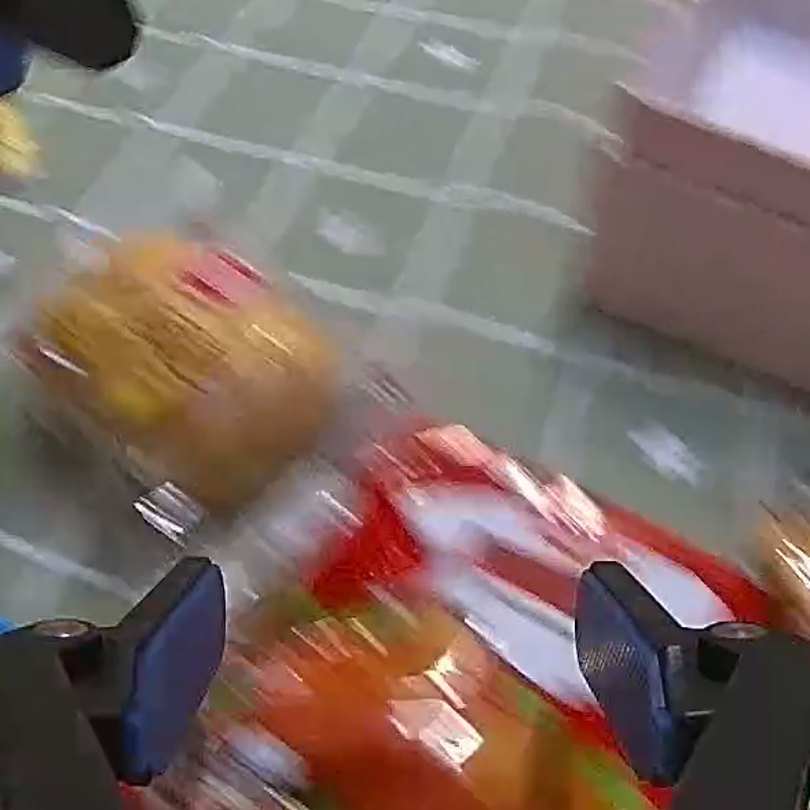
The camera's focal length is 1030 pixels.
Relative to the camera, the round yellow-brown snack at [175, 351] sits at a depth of 0.208 metres.
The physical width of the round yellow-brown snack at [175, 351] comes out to 0.063 metres.
